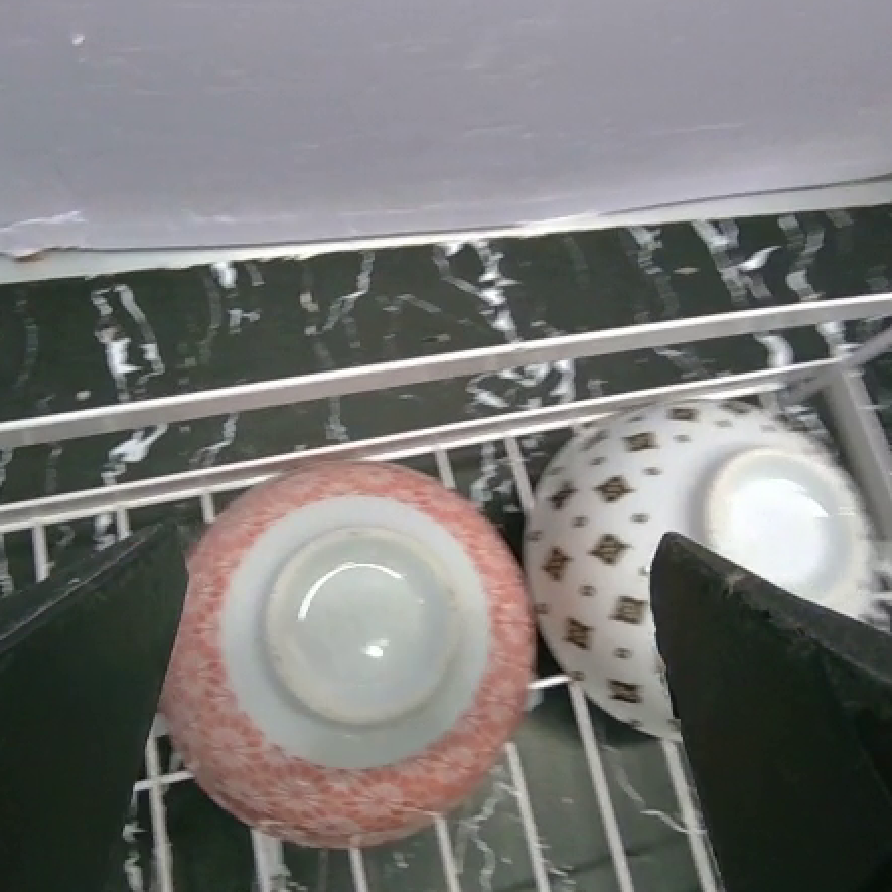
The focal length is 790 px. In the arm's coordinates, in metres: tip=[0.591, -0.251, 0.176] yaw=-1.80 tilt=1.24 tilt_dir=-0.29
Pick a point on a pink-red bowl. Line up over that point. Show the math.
Pink-red bowl: pixel (349, 657)
Going straight down, the gripper lands at: (379, 598)
Error right in the picture: about -0.007 m
Error up in the picture: about -0.014 m
Picture right, in the arm's axes = (cos(yaw), sin(yaw)) = (cos(-1.80), sin(-1.80)) = (-0.227, -0.974)
Picture up, in the arm's axes = (-sin(yaw), cos(yaw)) = (0.974, -0.227)
Move = error right * picture right + error up * picture up = -0.007 * (-0.227, -0.974) + (-0.014) * (0.974, -0.227) = (-0.012, 0.010) m
Target = tip + move = (0.591, -0.251) + (-0.012, 0.010) = (0.579, -0.241) m
Distance to move = sqrt((-0.012)^2 + 0.010^2) = 0.016 m
Lined up before moving (within 0.02 m)? 0.016 < 0.02, so yes
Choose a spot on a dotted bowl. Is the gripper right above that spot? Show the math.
Dotted bowl: pixel (599, 546)
Going straight down, the gripper lands at: (379, 598)
Error right in the picture: about 0.068 m
Error up in the picture: about 0.023 m
Picture right, in the arm's axes = (cos(yaw), sin(yaw)) = (cos(-1.80), sin(-1.80)) = (-0.227, -0.974)
Picture up, in the arm's axes = (-sin(yaw), cos(yaw)) = (0.974, -0.227)
Move = error right * picture right + error up * picture up = 0.068 * (-0.227, -0.974) + 0.023 * (0.974, -0.227) = (0.007, -0.071) m
Target = tip + move = (0.591, -0.251) + (0.007, -0.071) = (0.598, -0.322) m
Distance to move = sqrt(0.007^2 + (-0.071)^2) = 0.071 m
Lined up (within 0.02 m)? 0.071 >= 0.02, so no
